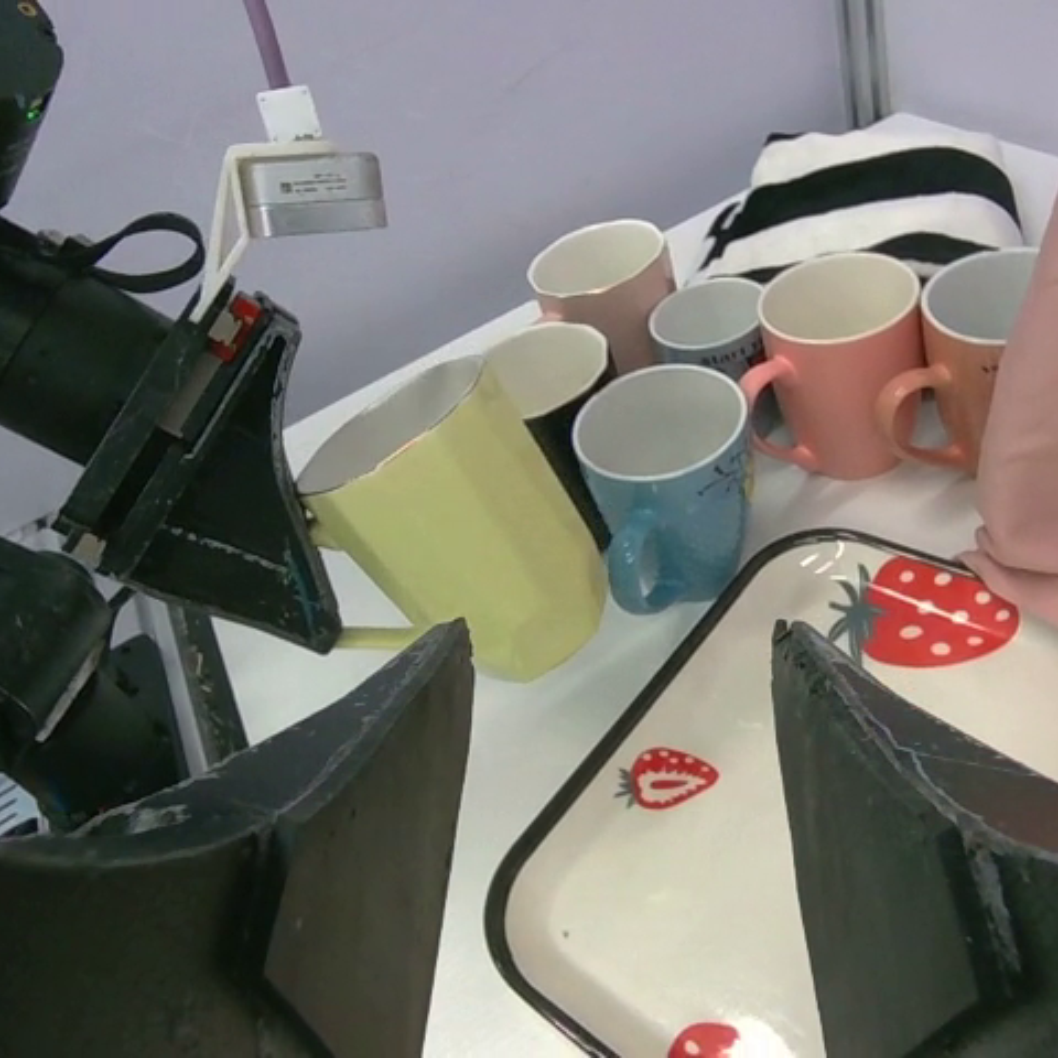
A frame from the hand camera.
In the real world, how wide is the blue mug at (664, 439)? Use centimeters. 7.2 cm
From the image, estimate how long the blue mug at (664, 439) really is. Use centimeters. 11.7 cm
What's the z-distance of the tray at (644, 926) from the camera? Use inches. 14.8 in
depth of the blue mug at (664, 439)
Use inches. 19.0 in
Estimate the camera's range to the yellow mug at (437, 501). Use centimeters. 32.2 cm
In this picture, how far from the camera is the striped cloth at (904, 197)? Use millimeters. 628 mm
